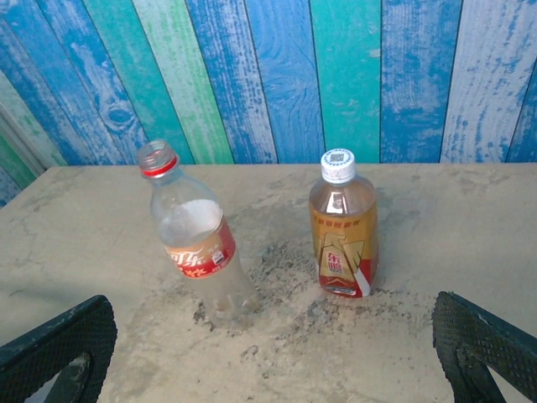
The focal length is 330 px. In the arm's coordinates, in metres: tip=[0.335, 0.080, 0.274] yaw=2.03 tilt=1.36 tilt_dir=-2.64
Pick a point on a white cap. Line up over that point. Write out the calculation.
White cap: pixel (338, 164)
Where the gripper would land: below the picture
Error right in the picture: about 0.040 m
Error up in the picture: about 0.185 m
Picture right, in the arm's axes = (cos(yaw), sin(yaw)) = (cos(2.03), sin(2.03)) = (-0.443, 0.896)
Picture up, in the arm's axes = (-sin(yaw), cos(yaw)) = (-0.896, -0.443)
Move = error right * picture right + error up * picture up = 0.040 * (-0.443, 0.896) + 0.185 * (-0.896, -0.443) = (-0.183, -0.046) m
New position = tip + move = (0.335, 0.080) + (-0.183, -0.046) = (0.152, 0.034) m
Distance to move = sqrt((-0.183)^2 + (-0.046)^2) = 0.189 m
Lined up already (within 0.02 m)? 0.189 >= 0.02, so no
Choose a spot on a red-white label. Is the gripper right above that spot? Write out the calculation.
Red-white label: pixel (199, 246)
Where the gripper would land: below the picture
Error right in the picture: about -0.089 m
Error up in the picture: about 0.139 m
Picture right, in the arm's axes = (cos(yaw), sin(yaw)) = (cos(2.03), sin(2.03)) = (-0.443, 0.896)
Picture up, in the arm's axes = (-sin(yaw), cos(yaw)) = (-0.896, -0.443)
Move = error right * picture right + error up * picture up = -0.089 * (-0.443, 0.896) + 0.139 * (-0.896, -0.443) = (-0.085, -0.141) m
New position = tip + move = (0.335, 0.080) + (-0.085, -0.141) = (0.250, -0.061) m
Distance to move = sqrt((-0.085)^2 + (-0.141)^2) = 0.165 m
Lined up (within 0.02 m)? 0.165 >= 0.02, so no
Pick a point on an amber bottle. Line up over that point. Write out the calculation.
Amber bottle: pixel (342, 227)
Where the gripper would land: below the picture
Error right in the picture: about 0.036 m
Error up in the picture: about 0.166 m
Picture right, in the arm's axes = (cos(yaw), sin(yaw)) = (cos(2.03), sin(2.03)) = (-0.443, 0.896)
Picture up, in the arm's axes = (-sin(yaw), cos(yaw)) = (-0.896, -0.443)
Move = error right * picture right + error up * picture up = 0.036 * (-0.443, 0.896) + 0.166 * (-0.896, -0.443) = (-0.165, -0.041) m
New position = tip + move = (0.335, 0.080) + (-0.165, -0.041) = (0.170, 0.039) m
Distance to move = sqrt((-0.165)^2 + (-0.041)^2) = 0.170 m
Lined up already (within 0.02 m)? 0.170 >= 0.02, so no
